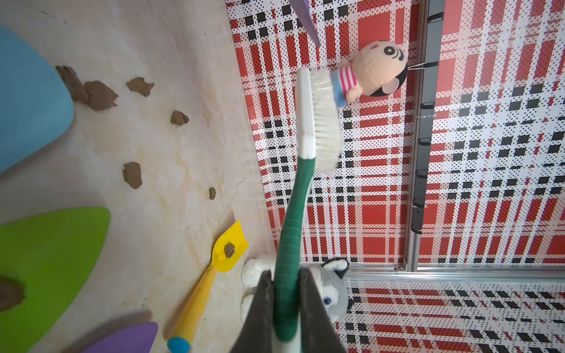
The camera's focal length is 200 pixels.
Distance of the brush at [293, 214] from the lens? Use cm. Digits only.
9.8
Work out whether point [145, 186] or point [389, 90] is the more distant one.
point [389, 90]
hey which is further back, point [504, 54] or point [199, 33]
point [504, 54]
Point [504, 54] from point [205, 152], distance? Use cm. Digits only.
66.7
How far does the camera sit from point [158, 327]? Use cm. Digits only.
20.3
how far away is point [205, 152] from the camera in this shot
Use cm. Digits only.
33.9
